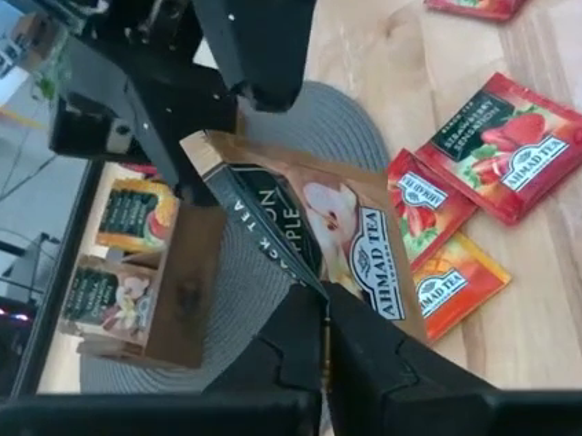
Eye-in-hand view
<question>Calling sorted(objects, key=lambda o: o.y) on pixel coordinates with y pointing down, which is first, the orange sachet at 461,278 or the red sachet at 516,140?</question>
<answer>the red sachet</answer>
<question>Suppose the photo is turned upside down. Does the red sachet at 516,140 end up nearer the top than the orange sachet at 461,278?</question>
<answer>no</answer>
